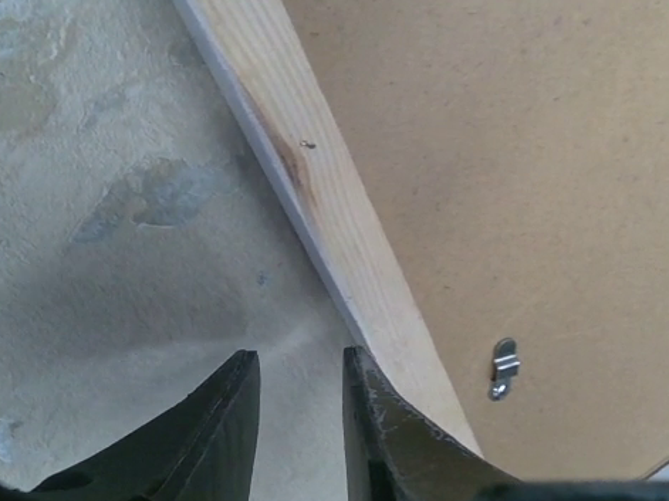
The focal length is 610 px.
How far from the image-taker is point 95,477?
7.2 cm

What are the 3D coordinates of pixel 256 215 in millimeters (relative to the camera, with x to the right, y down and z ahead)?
(-19, -8, 146)

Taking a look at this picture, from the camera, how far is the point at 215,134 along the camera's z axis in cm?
13.4

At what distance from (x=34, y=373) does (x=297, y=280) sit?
0.217ft

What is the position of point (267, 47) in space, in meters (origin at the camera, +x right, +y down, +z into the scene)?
(-0.013, -0.039, 0.117)

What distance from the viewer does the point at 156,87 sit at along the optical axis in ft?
0.413

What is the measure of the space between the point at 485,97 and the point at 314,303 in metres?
0.068

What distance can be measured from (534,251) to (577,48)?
0.056 meters

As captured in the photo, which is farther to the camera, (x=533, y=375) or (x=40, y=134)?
(x=533, y=375)

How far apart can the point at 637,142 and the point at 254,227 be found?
11.0 centimetres

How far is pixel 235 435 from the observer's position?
100 mm

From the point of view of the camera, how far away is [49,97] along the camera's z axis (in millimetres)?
119

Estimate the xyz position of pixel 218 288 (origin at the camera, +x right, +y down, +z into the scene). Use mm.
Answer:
(-29, 9, 150)

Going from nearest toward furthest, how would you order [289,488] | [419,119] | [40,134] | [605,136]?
[40,134] → [419,119] → [605,136] → [289,488]

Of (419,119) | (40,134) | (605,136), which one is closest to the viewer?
(40,134)

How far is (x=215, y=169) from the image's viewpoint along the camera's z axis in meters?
0.138

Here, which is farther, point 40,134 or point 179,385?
point 179,385

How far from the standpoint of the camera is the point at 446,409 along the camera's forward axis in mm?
177

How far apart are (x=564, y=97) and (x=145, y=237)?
0.110 metres

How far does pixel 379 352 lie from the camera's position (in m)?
0.156

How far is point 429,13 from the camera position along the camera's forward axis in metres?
0.135

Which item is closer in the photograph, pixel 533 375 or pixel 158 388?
pixel 158 388
